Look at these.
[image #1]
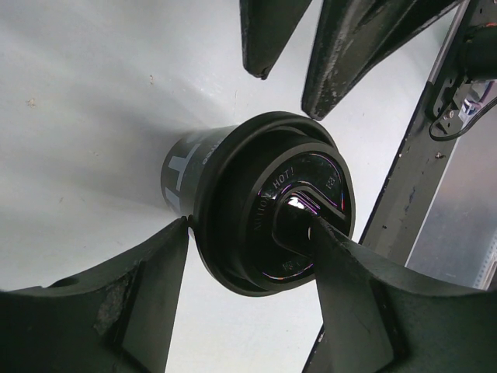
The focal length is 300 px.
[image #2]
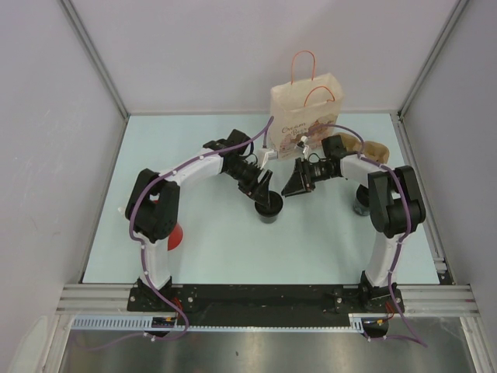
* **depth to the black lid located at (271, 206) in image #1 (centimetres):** 13.2
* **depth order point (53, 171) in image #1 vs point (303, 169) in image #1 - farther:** point (53, 171) in image #1
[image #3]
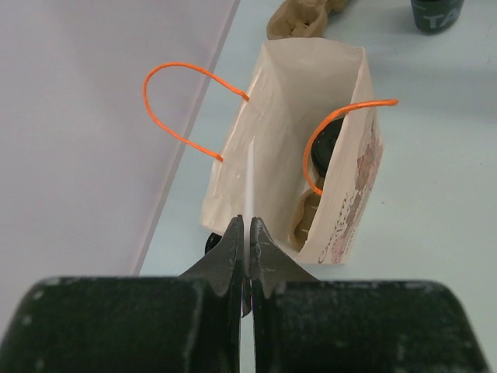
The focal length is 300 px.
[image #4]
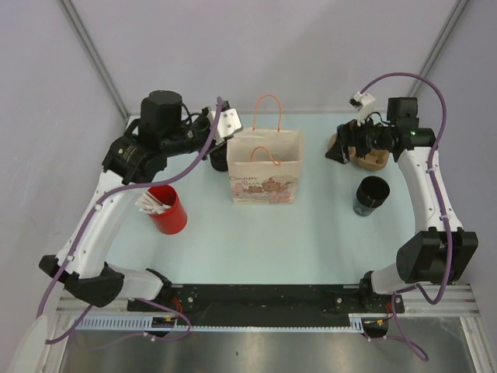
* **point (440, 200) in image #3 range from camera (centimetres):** 45.1
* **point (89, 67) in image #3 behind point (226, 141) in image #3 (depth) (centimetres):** 19.2
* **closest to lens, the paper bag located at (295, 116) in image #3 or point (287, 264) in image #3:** point (287, 264) in image #3
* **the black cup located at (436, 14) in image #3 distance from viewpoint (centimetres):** 46.1
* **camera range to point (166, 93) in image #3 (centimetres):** 67.5
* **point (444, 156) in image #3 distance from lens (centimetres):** 46.2
